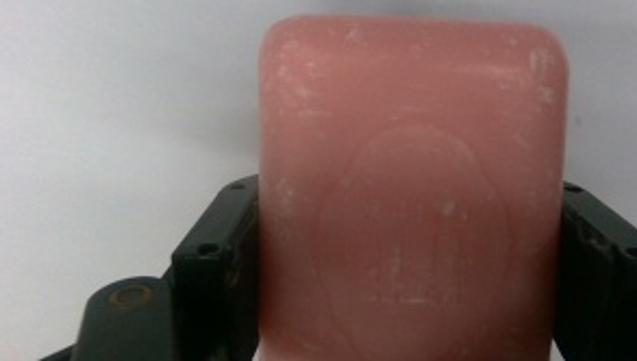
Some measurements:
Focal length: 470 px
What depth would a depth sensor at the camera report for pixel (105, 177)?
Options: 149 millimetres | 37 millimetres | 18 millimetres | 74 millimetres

149 millimetres

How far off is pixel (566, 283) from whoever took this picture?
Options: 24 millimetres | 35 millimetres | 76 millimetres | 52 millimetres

76 millimetres

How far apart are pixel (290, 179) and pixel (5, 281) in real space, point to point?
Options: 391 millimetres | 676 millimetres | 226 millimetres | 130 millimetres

130 millimetres

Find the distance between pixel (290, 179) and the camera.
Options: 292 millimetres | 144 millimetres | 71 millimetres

71 millimetres

